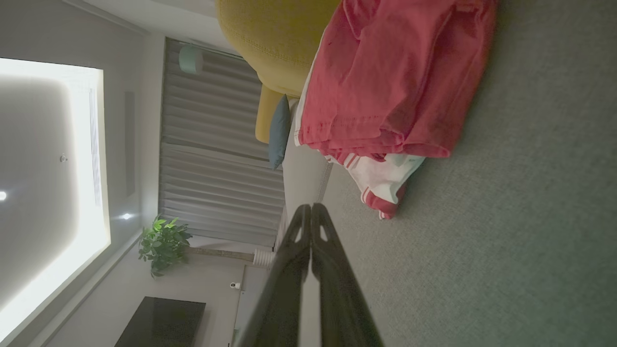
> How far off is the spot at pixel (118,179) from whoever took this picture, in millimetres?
about 3219 mm
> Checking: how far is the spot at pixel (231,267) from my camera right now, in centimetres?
about 364.9 cm
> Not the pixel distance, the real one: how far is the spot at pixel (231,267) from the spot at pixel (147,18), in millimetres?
about 3190 mm
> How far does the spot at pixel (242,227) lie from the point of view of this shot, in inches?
about 168.7 in
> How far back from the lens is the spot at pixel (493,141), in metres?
about 0.136 m
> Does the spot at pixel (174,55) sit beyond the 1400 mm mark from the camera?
yes
